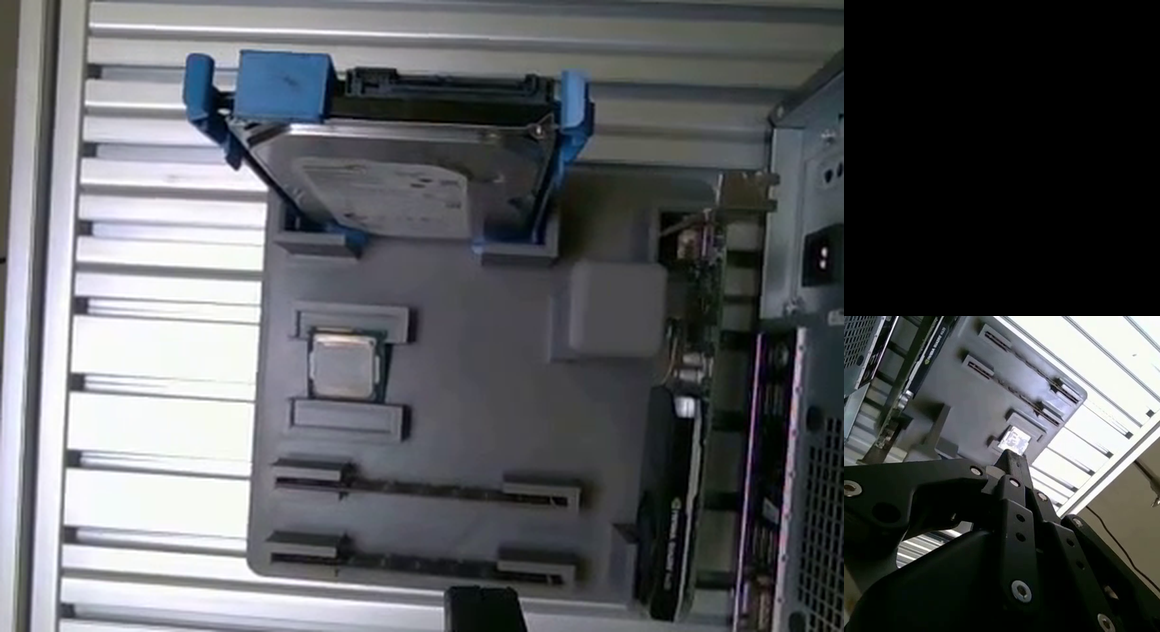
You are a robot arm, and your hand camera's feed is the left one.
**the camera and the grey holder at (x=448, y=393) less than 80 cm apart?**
yes

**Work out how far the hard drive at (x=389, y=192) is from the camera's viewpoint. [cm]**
28.5 cm

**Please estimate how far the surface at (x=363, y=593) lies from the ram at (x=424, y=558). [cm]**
3.8 cm

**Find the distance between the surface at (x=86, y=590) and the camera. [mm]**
375 mm

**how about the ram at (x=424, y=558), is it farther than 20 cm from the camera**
yes

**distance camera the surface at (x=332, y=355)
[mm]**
358 mm

